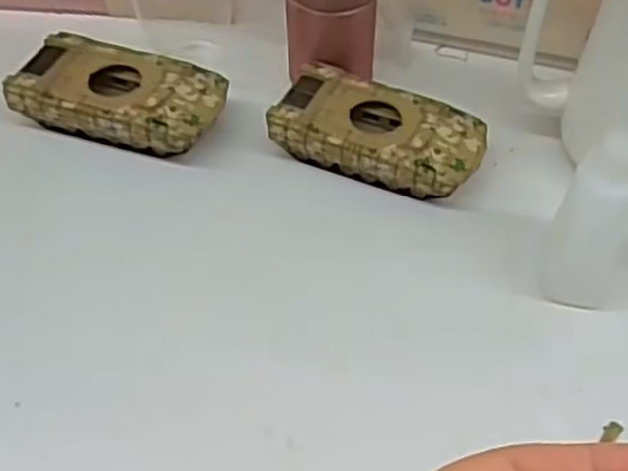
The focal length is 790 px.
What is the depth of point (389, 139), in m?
0.364
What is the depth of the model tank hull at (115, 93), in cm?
38.3
